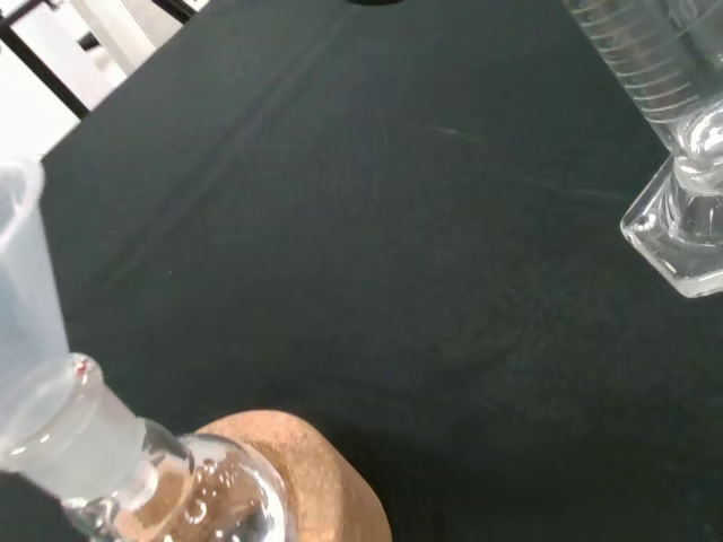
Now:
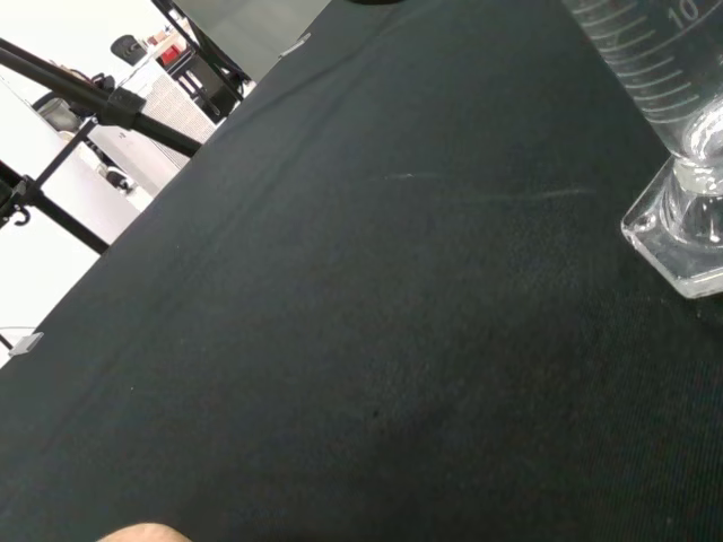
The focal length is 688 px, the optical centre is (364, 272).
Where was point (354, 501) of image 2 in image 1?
[422, 413]
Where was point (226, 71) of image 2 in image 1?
out of view
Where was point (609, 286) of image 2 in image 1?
[635, 289]
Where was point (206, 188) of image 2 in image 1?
[210, 69]
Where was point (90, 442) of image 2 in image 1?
[134, 313]
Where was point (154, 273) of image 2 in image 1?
[166, 153]
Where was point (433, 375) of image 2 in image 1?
[485, 327]
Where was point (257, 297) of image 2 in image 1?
[298, 213]
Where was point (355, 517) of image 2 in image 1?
[424, 424]
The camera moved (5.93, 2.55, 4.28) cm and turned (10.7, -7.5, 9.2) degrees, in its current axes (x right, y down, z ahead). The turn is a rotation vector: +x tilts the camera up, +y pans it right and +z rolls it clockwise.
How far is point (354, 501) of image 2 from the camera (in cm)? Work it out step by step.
Match in image 1: (422, 413)
Lens distortion: small
Corrected for the turn = (422, 413) rotated by (-10.7, 7.5, -9.2) degrees = (555, 539)
Shift in x = 555 − 354 = 201 px
Pixels from centre = 555 − 364 = 191 px
Depth = (focal length × move right − pixels from centre × move ahead) ÷ shift = (688 × 5.93 − 191 × 4.28) ÷ 201 = (4079.84 − 817.48) ÷ 201 = 3262.36 ÷ 201 = 16.2 cm
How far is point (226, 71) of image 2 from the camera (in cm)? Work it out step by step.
Match in image 1: out of view, so can't triangulate
Estimated depth ≈ 340.9 cm
